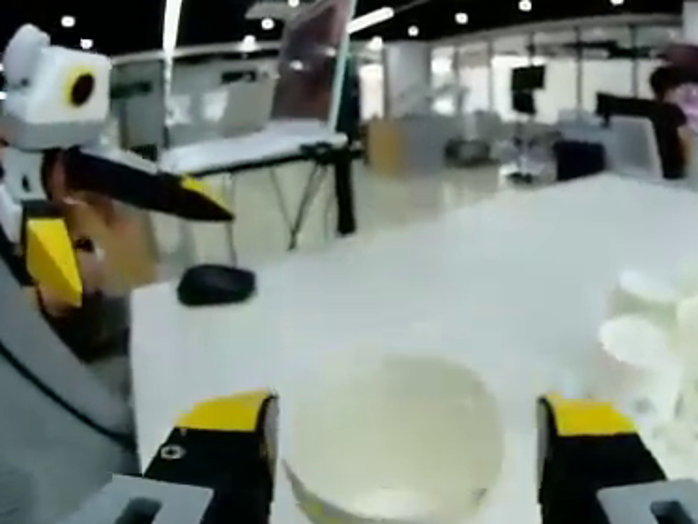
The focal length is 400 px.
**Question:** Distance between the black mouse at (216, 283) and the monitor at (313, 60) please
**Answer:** about 40 cm

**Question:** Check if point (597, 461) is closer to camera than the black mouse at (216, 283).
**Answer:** yes

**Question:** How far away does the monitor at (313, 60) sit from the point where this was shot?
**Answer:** about 59 cm

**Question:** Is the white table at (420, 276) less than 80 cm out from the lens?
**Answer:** yes

